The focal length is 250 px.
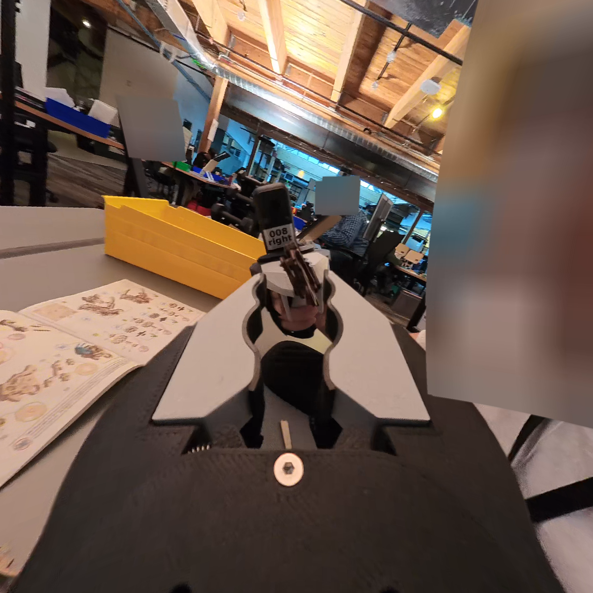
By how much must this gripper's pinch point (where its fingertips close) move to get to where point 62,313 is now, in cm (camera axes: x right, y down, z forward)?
(-26.1, 3.4, 12.6)

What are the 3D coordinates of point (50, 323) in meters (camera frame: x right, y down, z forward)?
(-0.259, 0.028, 0.262)

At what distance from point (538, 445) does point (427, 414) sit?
0.291 meters

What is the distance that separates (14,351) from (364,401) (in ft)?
0.944

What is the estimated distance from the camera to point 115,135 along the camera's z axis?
6.953 ft

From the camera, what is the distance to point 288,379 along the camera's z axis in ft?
1.025

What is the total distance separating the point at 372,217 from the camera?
1674 mm

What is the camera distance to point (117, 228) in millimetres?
431

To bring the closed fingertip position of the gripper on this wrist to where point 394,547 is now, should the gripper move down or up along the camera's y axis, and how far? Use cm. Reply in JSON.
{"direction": "down", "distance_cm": 5.5}

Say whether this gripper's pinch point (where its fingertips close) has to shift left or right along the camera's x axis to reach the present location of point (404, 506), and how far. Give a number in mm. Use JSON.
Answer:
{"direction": "right", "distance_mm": 20}

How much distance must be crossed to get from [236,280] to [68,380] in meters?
0.285

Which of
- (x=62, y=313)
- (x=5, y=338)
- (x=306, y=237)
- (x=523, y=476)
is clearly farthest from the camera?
(x=306, y=237)

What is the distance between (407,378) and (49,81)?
7.777m

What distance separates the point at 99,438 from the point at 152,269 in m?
0.465

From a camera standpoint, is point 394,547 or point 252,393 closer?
point 394,547

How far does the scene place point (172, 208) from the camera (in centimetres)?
60.5

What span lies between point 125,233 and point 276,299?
32.0 centimetres

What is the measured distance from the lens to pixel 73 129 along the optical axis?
168.8 cm

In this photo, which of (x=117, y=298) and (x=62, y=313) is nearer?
(x=62, y=313)

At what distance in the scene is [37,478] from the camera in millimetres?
155

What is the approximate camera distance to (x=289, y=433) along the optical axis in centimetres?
25.9

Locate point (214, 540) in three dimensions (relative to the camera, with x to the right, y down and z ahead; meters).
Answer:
(-0.014, 0.041, 0.042)

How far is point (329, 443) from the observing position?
0.271 m

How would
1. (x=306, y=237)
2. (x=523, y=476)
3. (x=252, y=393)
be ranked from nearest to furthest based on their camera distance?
(x=252, y=393) < (x=523, y=476) < (x=306, y=237)

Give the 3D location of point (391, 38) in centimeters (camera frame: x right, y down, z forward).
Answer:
(132.9, -360.7, 348.2)

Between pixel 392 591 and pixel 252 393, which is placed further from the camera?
pixel 252 393

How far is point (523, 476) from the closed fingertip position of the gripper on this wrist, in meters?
0.303
